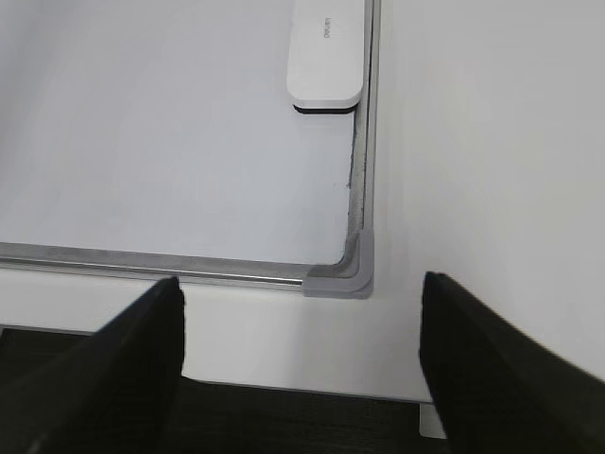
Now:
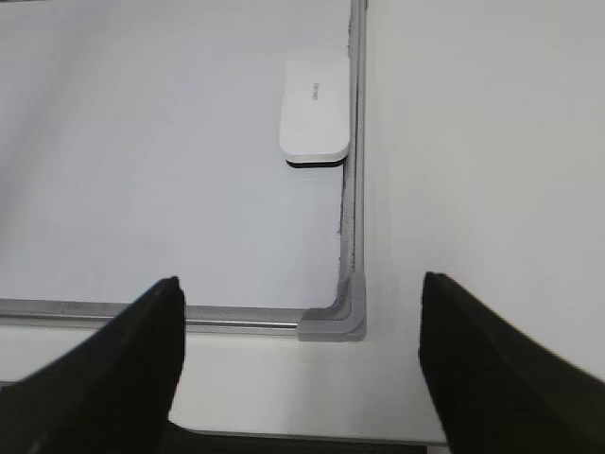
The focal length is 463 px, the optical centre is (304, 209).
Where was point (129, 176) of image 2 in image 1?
[126, 117]
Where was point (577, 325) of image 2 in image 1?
[591, 290]
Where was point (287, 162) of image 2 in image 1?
[295, 107]
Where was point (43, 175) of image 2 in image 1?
[34, 113]
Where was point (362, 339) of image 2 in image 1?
[369, 297]
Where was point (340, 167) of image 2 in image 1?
[351, 114]
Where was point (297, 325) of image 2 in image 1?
[302, 282]
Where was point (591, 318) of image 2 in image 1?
out of view
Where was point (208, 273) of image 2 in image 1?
[211, 225]
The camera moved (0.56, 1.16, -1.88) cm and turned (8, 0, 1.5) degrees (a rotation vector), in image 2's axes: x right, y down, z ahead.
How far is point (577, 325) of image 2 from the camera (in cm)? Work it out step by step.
Same point in image 1: (591, 290)
Lens distortion: small
Corrected for the turn = (591, 290) rotated by (-8, 0, -1.5) degrees = (604, 351)
Parallax in x = 604 - 577 = 27 px
Pixels from centre = 604 - 304 = 300 px
Depth = (focal length × move right - pixels from centre × move ahead) / parallax = (463 × 0.56 - 300 × (-1.88)) / 27 = (259.28 - (-564)) / 27 = 823.28 / 27 = 30.5 cm
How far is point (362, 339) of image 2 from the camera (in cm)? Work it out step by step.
Same point in image 1: (369, 297)
Lens distortion: small
Corrected for the turn = (369, 297) rotated by (-8, 0, -1.5) degrees = (375, 364)
Parallax in y = 364 - 339 = 25 px
Pixels from centre = 364 - 209 = 155 px
Depth = (focal length × move down - pixels from centre × move ahead) / parallax = (463 × 1.16 - 155 × (-1.88)) / 25 = (537.08 - (-291.4)) / 25 = 828.48 / 25 = 33.1 cm
